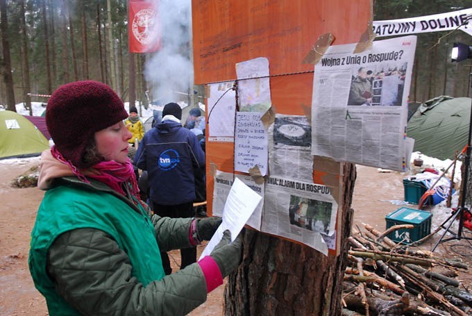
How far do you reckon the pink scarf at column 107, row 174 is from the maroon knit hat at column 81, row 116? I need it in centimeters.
approx. 17.9 centimeters
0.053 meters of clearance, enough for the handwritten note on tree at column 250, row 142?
no
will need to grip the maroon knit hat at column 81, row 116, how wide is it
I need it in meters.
approx. 0.225 meters
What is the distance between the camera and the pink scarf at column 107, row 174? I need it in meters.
approx. 1.273 meters
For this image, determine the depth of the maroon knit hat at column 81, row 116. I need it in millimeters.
approx. 1230 millimeters
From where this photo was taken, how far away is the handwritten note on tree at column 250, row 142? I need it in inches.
approx. 59.7 inches
